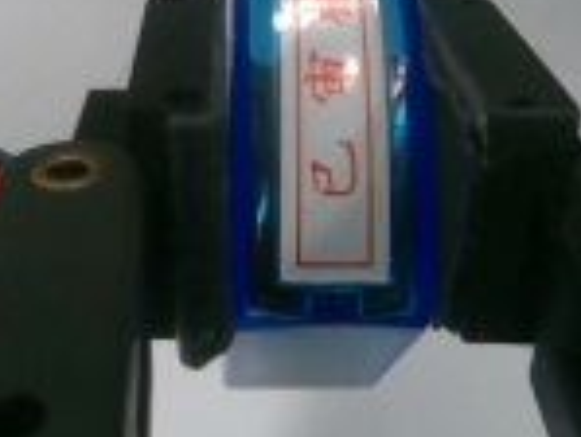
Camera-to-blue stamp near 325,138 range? About 0.096 m from the camera.
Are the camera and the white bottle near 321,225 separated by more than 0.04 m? I can't answer that: there isn't a white bottle in the photo.
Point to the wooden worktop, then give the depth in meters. I'd need a view that shows the wooden worktop, and this one doesn't.
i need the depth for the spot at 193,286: Its depth is about 0.094 m.
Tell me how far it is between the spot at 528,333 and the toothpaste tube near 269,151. I don't see a toothpaste tube.
